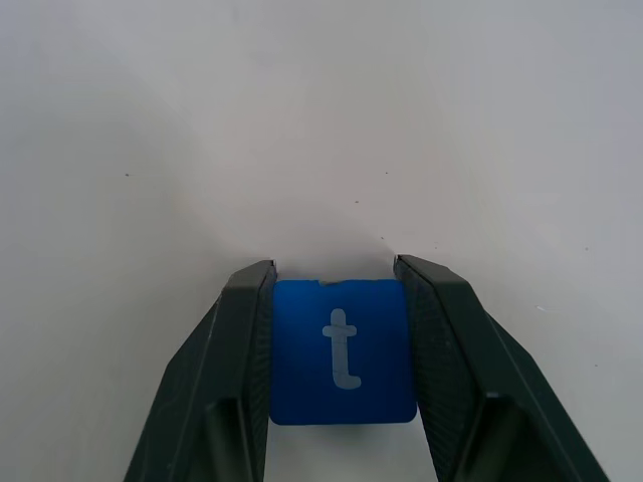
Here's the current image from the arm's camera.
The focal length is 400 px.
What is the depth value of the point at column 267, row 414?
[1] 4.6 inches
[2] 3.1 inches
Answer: [2]
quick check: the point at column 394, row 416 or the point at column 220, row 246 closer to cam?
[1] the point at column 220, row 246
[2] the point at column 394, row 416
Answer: [2]
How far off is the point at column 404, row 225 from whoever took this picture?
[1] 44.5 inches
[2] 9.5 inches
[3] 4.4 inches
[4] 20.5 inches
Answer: [3]
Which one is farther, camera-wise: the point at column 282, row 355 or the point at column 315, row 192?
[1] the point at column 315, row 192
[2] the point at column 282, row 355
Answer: [1]
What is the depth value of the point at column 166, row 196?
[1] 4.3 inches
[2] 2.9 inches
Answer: [1]
